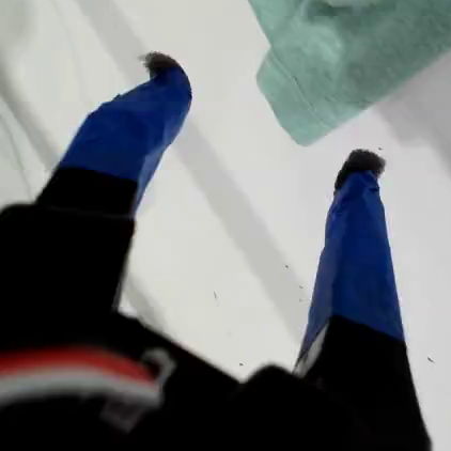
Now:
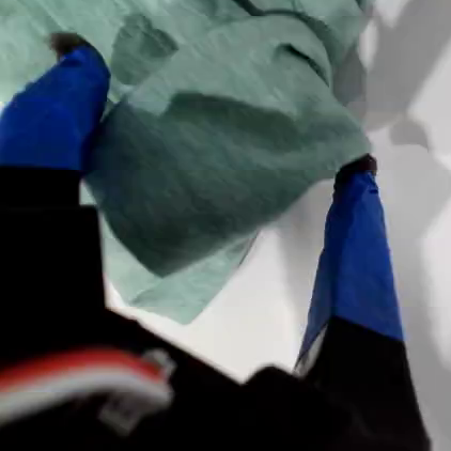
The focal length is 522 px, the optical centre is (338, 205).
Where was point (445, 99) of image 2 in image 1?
out of view
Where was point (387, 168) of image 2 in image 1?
out of view
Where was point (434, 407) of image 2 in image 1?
out of view
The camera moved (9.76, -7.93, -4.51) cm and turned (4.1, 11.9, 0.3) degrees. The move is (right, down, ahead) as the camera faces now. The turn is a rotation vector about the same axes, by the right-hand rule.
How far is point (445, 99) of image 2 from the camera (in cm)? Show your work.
Same point in image 1: out of view, so can't triangulate
Depth by eye ≈ 16.6 cm
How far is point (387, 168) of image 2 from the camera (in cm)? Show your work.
Same point in image 1: out of view, so can't triangulate
Depth by eye ≈ 18.0 cm
